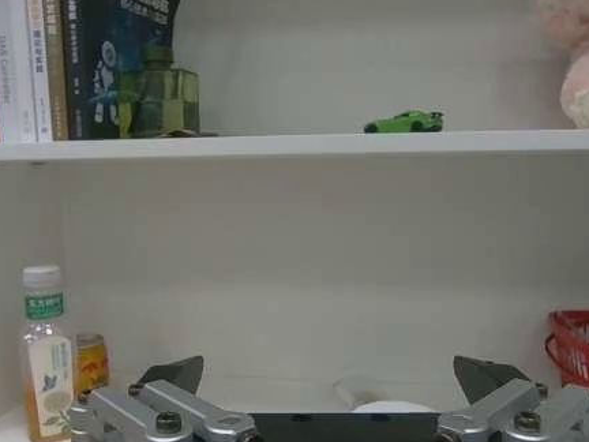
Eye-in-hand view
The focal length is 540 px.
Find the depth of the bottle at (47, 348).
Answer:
60.8 centimeters
